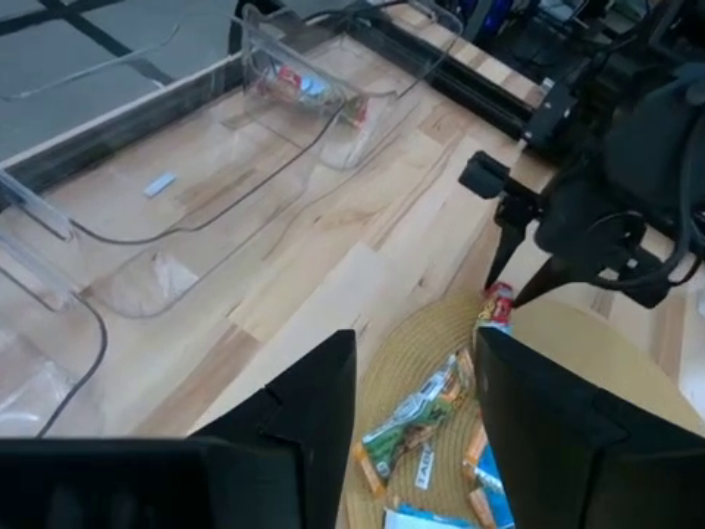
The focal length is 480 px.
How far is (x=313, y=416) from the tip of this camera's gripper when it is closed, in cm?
4.8

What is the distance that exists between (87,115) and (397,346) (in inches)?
14.25

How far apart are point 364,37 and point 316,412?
0.735 m

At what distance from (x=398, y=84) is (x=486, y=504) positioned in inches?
21.37

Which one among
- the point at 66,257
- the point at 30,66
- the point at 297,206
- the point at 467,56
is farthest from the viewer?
the point at 30,66

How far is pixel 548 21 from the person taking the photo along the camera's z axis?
2.838 metres

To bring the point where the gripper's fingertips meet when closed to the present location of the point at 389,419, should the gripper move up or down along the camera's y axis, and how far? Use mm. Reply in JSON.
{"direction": "down", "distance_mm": 96}

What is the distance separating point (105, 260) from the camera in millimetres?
386

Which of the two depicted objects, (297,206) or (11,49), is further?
(11,49)

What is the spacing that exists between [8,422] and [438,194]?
0.437 meters

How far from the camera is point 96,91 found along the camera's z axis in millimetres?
488

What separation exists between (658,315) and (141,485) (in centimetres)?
62.0

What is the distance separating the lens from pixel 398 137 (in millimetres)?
594

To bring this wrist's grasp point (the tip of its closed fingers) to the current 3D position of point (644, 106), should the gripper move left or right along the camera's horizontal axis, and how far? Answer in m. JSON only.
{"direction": "right", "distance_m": 0.145}

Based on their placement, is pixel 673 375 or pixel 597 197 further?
pixel 673 375

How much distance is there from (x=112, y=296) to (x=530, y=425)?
0.362 m

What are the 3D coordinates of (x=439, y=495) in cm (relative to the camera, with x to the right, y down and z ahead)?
(6.4, 16.9, 34.1)

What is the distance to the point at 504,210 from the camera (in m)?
0.379

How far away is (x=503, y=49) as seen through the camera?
7.992 ft

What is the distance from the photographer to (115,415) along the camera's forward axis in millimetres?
320

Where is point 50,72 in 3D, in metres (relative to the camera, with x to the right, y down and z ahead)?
(-1.074, -0.683, 1.744)

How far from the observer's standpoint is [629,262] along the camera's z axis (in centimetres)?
34.7

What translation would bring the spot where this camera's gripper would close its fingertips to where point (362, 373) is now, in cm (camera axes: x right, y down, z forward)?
(-0.8, 6.9, 27.7)

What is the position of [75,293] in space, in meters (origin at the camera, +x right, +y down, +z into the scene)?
(-0.206, 0.022, 0.364)

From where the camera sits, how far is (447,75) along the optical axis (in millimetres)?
690

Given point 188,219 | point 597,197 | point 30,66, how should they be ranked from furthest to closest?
point 30,66, point 188,219, point 597,197

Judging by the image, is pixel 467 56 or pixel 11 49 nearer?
pixel 467 56
